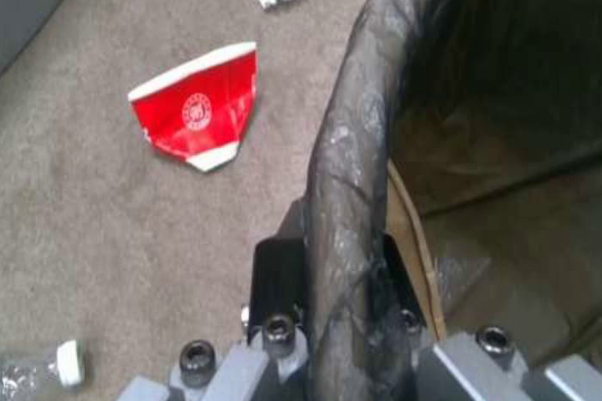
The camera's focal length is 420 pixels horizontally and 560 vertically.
**Question:** Need depth of the crushed red-and-white cup from the camera. In mm, please. Use a full sentence.
**Answer:** The crushed red-and-white cup has a depth from the camera of 519 millimeters.

**Question:** Planning a pinch grasp on the crushed red-and-white cup: how wide is it (mm)? Use a full sentence.
**Answer:** The crushed red-and-white cup is roughly 144 millimeters across.

